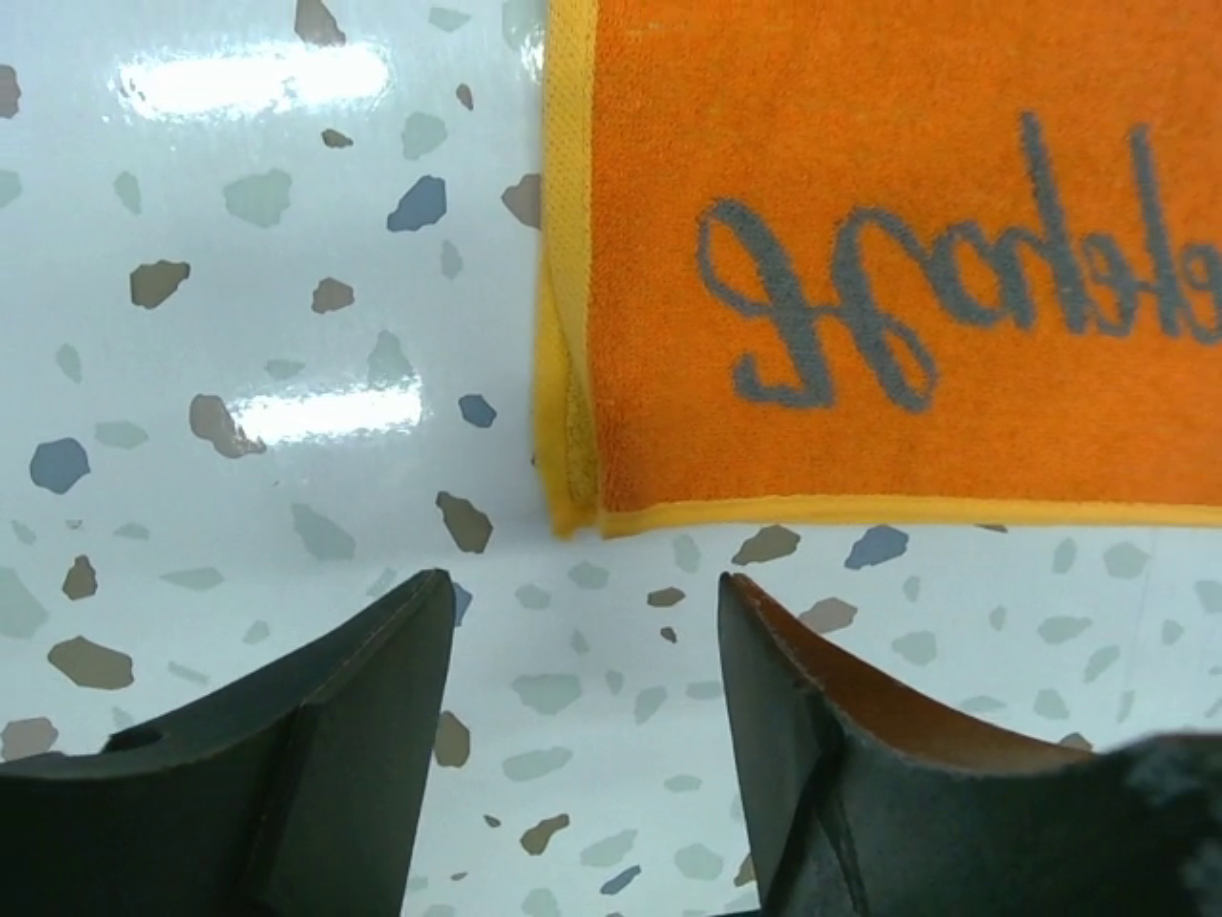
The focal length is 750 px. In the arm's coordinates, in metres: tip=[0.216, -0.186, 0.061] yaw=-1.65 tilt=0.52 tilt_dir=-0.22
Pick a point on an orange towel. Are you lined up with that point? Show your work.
Orange towel: pixel (884, 258)
Spot straight below the gripper: (574, 498)
Gap right in the image ≈ 0.073 m
Gap up in the image ≈ 0.061 m
Image right, in the arm's axes = (cos(yaw), sin(yaw)) = (cos(-1.65), sin(-1.65)) = (-0.079, -0.997)
Image up, in the arm's axes = (-sin(yaw), cos(yaw)) = (0.997, -0.079)
Move = gap right × image right + gap up × image up = 0.073 × (-0.079, -0.997) + 0.061 × (0.997, -0.079) = (0.055, -0.078) m
Goal = tip + move = (0.216, -0.186) + (0.055, -0.078) = (0.271, -0.264) m
Length of the move = √(0.055² + (-0.078)²) = 0.095 m
Lined up (within 0.02 m)? 0.095 ≥ 0.02, so no
